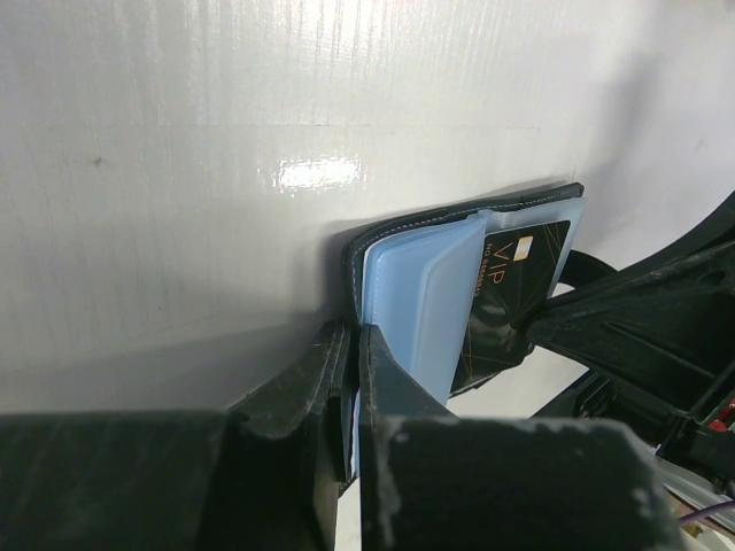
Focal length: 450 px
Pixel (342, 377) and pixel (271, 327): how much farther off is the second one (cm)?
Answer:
3.4 cm.
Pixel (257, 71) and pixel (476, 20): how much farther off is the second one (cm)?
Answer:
4.0 cm.
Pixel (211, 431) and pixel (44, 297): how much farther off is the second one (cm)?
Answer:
5.6 cm.
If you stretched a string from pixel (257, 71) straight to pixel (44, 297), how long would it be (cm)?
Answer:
6.6 cm.
